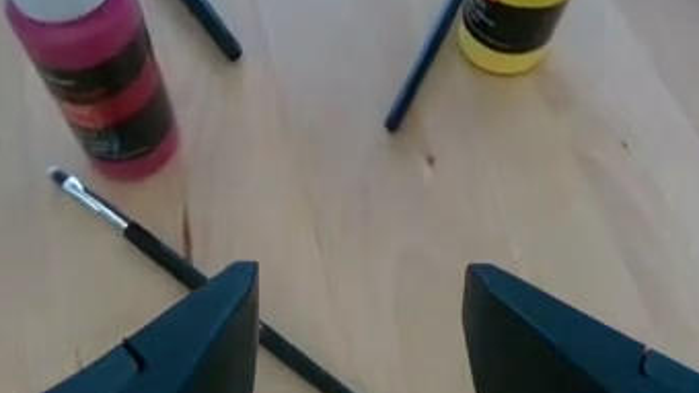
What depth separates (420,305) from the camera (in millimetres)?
212

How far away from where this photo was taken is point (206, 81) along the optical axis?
0.248 metres

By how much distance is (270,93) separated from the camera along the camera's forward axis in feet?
0.811

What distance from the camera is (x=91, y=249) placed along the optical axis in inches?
8.45

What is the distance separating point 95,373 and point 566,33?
9.59 inches

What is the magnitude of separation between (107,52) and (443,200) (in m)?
0.119

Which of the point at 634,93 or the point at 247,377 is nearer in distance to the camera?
the point at 247,377

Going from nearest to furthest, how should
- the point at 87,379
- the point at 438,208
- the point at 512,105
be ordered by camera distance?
the point at 87,379 → the point at 438,208 → the point at 512,105

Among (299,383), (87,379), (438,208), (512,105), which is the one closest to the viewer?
(87,379)

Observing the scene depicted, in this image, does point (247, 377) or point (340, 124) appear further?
point (340, 124)

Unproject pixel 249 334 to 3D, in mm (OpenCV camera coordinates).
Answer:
(-14, 19, 92)

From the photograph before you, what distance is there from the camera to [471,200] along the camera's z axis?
0.756ft

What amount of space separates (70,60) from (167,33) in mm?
94

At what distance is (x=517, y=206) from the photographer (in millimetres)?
230

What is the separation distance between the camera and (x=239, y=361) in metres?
0.087

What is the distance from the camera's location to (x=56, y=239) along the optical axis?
0.216 m

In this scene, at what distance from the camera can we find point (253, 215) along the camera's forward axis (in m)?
0.224

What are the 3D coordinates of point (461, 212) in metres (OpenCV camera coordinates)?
(0.037, 0.005, 0.228)

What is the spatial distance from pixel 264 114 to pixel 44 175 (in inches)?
3.19

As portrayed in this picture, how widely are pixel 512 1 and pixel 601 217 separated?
3.07 inches

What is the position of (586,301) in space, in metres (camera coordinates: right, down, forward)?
(0.074, 0.033, 0.216)

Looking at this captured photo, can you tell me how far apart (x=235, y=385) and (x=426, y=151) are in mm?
164

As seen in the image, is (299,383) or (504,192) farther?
(504,192)
